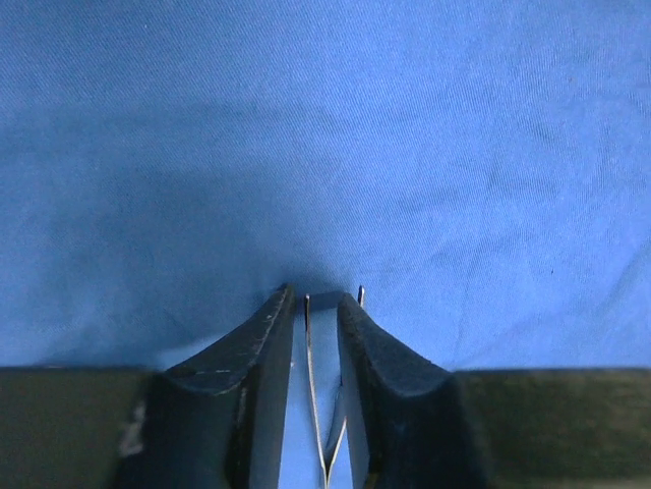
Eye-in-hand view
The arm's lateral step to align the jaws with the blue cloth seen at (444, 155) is 4.2 cm right.
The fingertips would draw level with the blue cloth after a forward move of 2.4 cm.
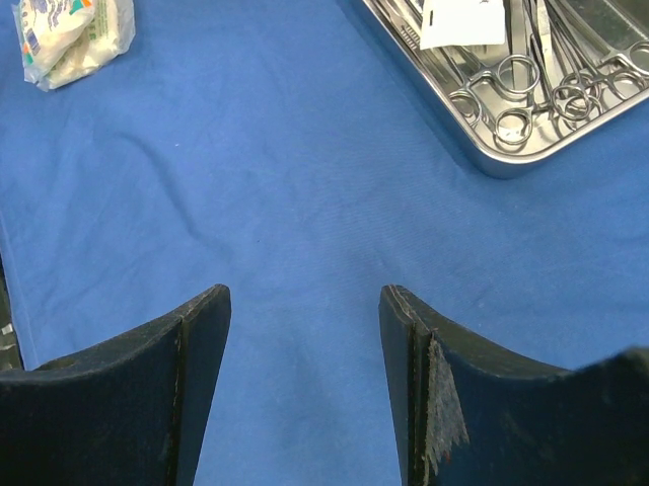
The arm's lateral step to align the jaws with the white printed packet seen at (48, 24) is 22.9 cm left.
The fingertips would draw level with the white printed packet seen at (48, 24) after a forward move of 29.0 cm.
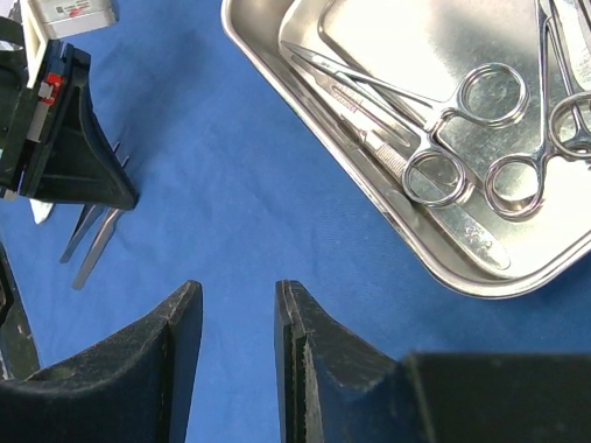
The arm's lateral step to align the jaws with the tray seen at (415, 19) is 9.2 cm right.
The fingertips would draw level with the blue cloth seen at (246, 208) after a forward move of 12.4 cm.
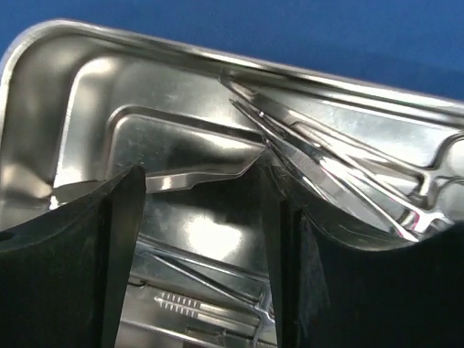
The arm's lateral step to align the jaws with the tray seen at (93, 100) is 5.9 cm left.
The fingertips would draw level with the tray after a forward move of 5.4 cm.
